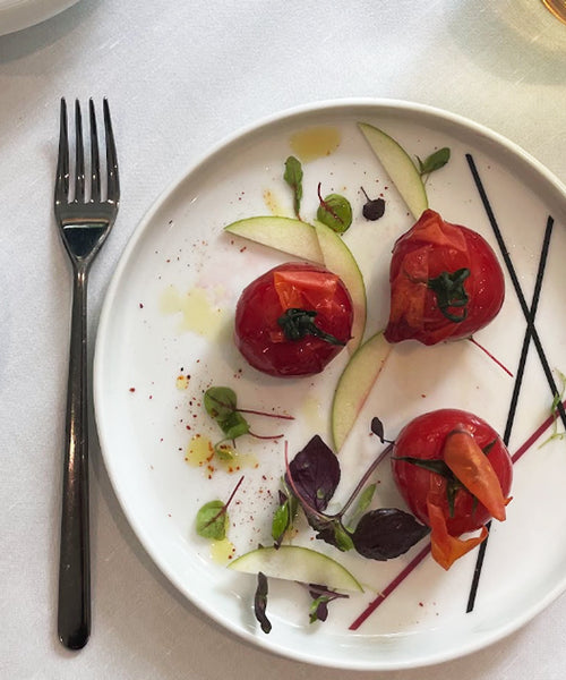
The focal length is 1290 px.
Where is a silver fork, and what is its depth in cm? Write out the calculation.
Pixel: (82, 253)
Edges: (73, 647), (91, 103)
Size in the image = sqrt((91 - 73)^2 + (647 - 103)^2) = 544 px
Actual size ≈ 20.1 cm
Depth = focal length * actual size / size in the image = 1290 * 20.1 / 544 = 47.7 cm
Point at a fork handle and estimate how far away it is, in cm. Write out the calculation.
Pixel: (75, 484)
Edges: (71, 647), (78, 263)
Size in the image = sqrt((78 - 71)^2 + (647 - 263)^2) = 384 px
Actual size ≈ 14.1 cm
Depth = focal length * actual size / size in the image = 1290 * 14.1 / 384 = 47.4 cm
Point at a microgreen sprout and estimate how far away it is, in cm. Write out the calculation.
Pixel: (334, 527)
Edges: (285, 456), (405, 551)
Size in the image = sqrt((405 - 285)^2 + (551 - 456)^2) = 153 px
Actual size ≈ 5.6 cm
Depth = focal length * actual size / size in the image = 1290 * 5.6 / 153 = 47.2 cm
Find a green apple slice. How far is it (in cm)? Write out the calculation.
Pixel: (297, 567)
Edges: (237, 558), (362, 588)
Size in the image = sqrt((362 - 237)^2 + (588 - 558)^2) = 129 px
Actual size ≈ 4.8 cm
Depth = focal length * actual size / size in the image = 1290 * 4.8 / 129 = 48.0 cm
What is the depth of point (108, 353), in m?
0.473
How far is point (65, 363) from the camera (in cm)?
48.4
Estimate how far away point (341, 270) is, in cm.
48.6
